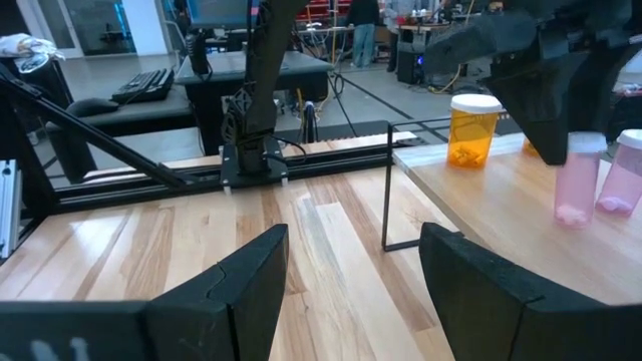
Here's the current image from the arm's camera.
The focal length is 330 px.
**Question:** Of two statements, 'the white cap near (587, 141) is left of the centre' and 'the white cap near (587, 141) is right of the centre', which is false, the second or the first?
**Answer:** The first

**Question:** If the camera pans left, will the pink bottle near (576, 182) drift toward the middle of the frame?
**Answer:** No

